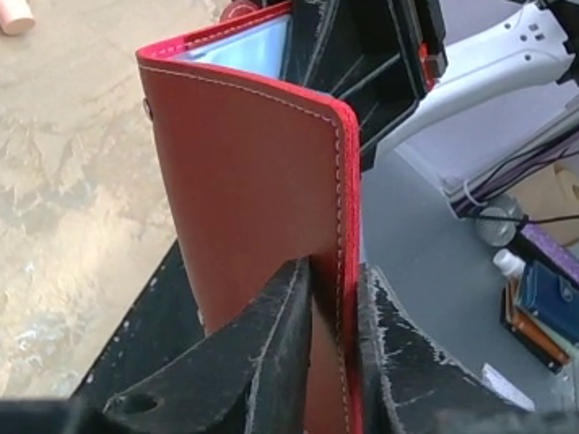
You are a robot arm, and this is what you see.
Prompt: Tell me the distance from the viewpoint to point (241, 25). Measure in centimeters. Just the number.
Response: 20.1

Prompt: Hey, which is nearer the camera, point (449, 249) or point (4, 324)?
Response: point (4, 324)

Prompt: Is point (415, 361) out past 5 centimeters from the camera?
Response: yes

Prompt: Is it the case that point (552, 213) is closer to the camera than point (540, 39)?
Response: no

